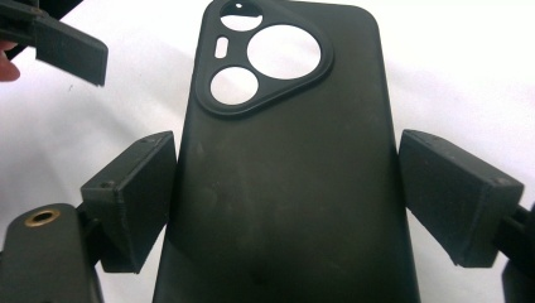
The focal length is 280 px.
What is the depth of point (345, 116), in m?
0.09
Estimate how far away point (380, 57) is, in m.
0.10
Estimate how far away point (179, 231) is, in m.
0.08
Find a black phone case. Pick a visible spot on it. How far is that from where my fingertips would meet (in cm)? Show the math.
Where the fingertips would meet: pixel (288, 167), depth ≈ 11.2 cm
Black phone case: pixel (288, 230), depth ≈ 8.1 cm
Ahead = object depth - fingertip depth = 8.1 - 11.2 = -3.1 cm
Right of the fingertips ≈ -0.3 cm
Down from the fingertips ≈ 1.7 cm
Straight-line distance = √(ahead² + right² + down²) = √((-3.1)² + (-0.3)² + 1.7²) = 3.5 cm
